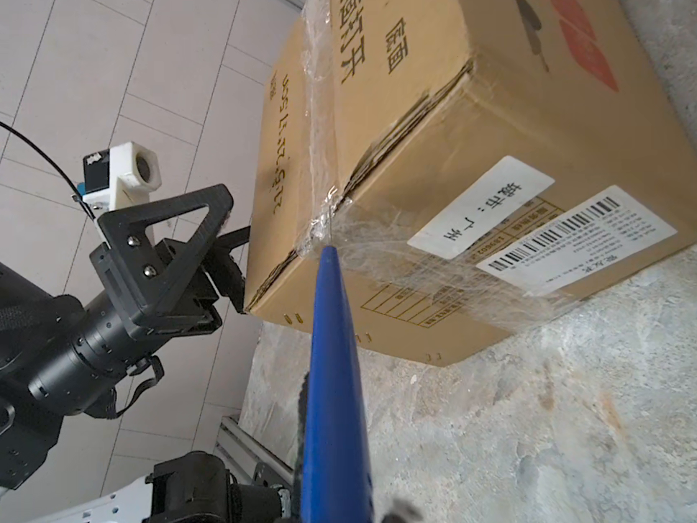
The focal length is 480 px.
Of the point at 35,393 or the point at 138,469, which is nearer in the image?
the point at 35,393

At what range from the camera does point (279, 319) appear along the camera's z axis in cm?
31.7

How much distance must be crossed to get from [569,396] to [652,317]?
66 millimetres

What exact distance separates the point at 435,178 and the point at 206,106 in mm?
737

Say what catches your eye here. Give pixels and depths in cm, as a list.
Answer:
- barcoded shipping label (580, 244): 25.7 cm

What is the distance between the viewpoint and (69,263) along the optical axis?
0.740 metres

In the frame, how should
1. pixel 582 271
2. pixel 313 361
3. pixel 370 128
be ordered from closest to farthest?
pixel 313 361 < pixel 370 128 < pixel 582 271

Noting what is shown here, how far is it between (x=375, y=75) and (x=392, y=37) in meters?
0.017

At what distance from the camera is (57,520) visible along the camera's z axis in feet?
1.528

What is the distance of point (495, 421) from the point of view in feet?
1.139

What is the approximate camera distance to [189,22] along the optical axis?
84.1 centimetres

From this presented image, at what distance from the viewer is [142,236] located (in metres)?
0.295

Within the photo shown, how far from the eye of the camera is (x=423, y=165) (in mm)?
205

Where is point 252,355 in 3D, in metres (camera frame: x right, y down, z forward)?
(-0.175, 0.159, 0.858)

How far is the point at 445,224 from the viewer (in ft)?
0.783

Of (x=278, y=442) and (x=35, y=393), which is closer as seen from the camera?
(x=35, y=393)

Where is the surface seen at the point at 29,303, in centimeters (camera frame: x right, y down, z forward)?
(-21.9, 2.7, 32.3)

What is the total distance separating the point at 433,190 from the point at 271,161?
0.164m
